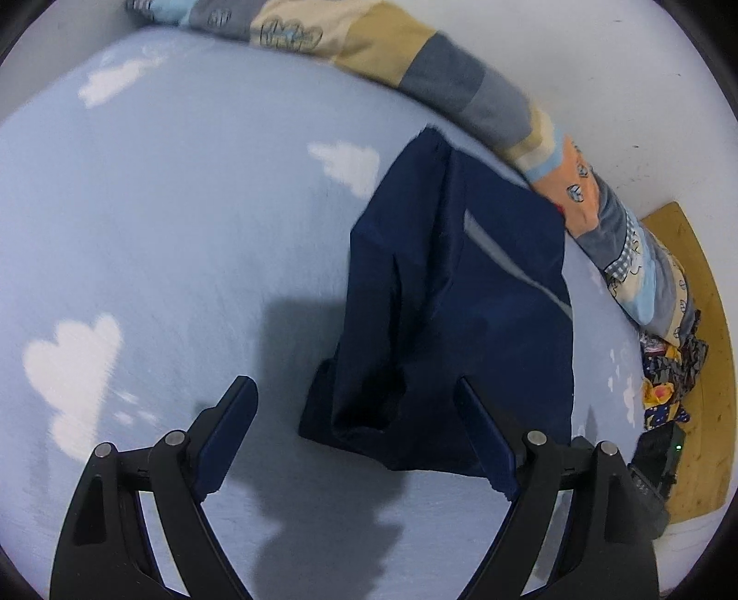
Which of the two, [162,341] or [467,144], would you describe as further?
[467,144]

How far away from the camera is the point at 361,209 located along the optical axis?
0.785 feet

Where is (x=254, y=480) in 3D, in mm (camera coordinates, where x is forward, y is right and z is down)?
(133, -57, 102)

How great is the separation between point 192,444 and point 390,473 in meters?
0.14

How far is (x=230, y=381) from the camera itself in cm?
15.0

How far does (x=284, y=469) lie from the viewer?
142 mm

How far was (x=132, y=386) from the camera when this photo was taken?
0.407 feet

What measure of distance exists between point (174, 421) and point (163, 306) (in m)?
0.07

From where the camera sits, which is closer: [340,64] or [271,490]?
[271,490]

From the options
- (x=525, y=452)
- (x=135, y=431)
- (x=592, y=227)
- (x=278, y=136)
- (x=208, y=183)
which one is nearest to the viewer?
(x=525, y=452)

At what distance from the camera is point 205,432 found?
7.1 centimetres

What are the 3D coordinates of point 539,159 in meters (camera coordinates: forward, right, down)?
(0.377, 0.327, -0.254)

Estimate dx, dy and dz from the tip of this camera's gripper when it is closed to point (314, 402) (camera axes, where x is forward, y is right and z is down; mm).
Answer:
(32, -24, 25)

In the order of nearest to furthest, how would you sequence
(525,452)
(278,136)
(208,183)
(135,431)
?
(525,452) < (135,431) < (208,183) < (278,136)

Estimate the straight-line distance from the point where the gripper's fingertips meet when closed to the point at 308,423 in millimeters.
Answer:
52

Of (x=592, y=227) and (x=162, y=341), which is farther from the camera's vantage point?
(x=592, y=227)

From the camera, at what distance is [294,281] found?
0.621 ft

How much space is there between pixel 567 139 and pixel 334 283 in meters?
0.57

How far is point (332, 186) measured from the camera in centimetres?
23.8

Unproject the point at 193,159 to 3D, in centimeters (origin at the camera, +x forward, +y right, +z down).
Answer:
(19.3, -13.9, -12.3)

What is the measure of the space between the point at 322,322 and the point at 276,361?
0.132 feet

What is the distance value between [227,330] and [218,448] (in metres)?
0.10

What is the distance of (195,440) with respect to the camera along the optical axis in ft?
0.22

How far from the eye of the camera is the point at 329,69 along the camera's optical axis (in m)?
0.34

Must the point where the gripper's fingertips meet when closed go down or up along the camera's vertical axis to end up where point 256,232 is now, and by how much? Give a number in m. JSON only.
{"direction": "up", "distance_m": 0.085}

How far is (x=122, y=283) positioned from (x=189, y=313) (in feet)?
0.18

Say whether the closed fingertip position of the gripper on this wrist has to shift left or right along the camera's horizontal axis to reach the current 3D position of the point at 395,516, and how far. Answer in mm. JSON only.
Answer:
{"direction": "right", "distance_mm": 28}
